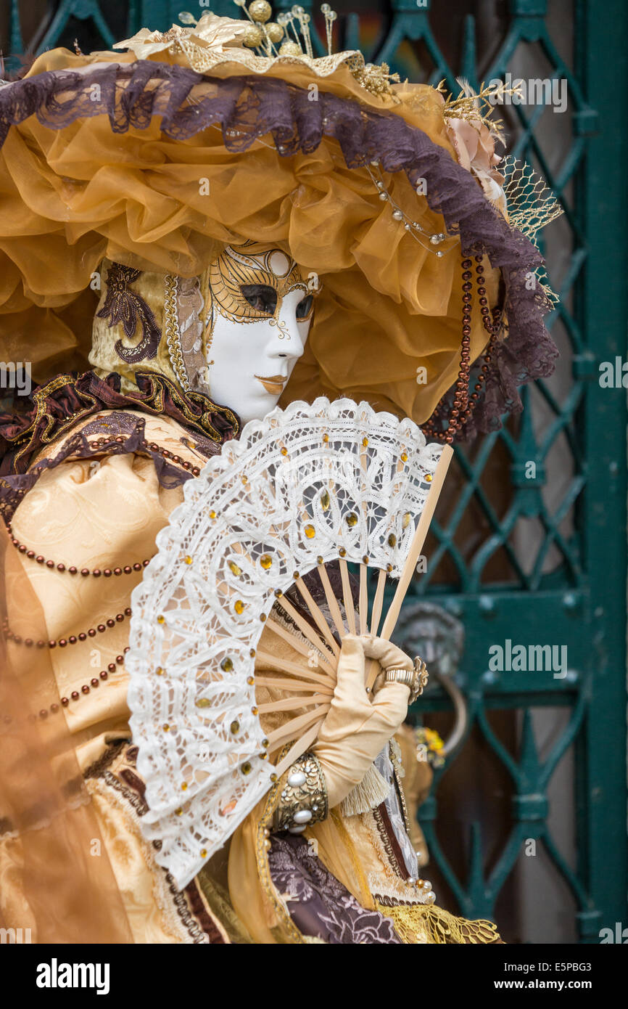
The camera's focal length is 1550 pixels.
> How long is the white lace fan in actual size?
1.4 feet
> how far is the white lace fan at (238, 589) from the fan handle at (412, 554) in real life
0.7 feet
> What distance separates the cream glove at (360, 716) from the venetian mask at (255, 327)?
1.3 feet
